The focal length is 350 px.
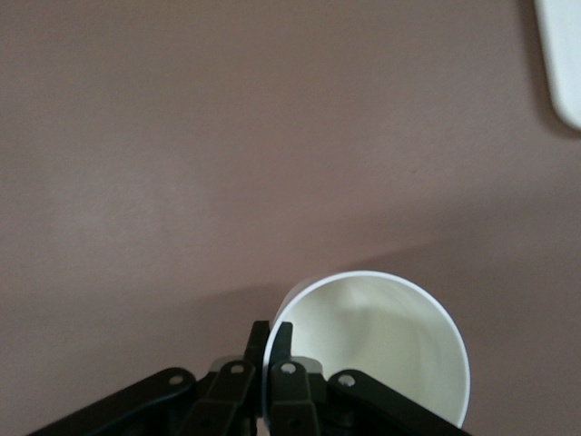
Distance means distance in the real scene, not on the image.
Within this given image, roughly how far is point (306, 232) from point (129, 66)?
18.6cm

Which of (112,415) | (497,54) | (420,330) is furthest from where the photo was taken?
(497,54)

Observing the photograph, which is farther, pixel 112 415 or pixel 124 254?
pixel 124 254

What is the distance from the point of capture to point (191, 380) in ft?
0.369

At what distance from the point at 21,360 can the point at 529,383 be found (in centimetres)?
40.0

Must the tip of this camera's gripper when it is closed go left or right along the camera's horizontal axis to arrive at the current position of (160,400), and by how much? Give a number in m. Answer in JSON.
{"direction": "left", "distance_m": 0.028}

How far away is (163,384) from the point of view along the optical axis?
10.8 centimetres

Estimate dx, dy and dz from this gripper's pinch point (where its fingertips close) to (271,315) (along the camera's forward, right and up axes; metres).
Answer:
(0.109, -0.006, -0.010)

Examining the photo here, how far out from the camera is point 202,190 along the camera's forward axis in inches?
10.66

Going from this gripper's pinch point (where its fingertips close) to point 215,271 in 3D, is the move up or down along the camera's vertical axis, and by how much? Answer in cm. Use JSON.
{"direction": "up", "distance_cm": 2.4}

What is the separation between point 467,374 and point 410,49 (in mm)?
231

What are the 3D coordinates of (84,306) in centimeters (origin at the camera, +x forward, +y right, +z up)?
(27.4, -16.3, -6.6)

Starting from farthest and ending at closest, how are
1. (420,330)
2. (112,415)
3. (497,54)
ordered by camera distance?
(497,54), (420,330), (112,415)

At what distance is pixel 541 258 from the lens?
0.889 feet

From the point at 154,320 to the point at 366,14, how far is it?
287 mm

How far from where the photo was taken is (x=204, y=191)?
0.271 m

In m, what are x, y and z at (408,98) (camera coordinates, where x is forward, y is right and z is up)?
(0.268, 0.088, 0.094)

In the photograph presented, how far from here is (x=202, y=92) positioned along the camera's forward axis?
10.58 inches

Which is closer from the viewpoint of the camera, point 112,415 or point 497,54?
point 112,415

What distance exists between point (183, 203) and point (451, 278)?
21.5 cm

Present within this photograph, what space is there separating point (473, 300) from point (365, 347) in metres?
0.117

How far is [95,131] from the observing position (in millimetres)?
270

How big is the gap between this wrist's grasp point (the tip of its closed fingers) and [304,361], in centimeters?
3.7

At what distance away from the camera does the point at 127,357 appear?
274 mm

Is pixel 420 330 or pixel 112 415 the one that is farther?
pixel 420 330

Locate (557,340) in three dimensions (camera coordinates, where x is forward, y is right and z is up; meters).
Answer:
(0.273, 0.207, -0.092)

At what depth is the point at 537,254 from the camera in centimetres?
27.1
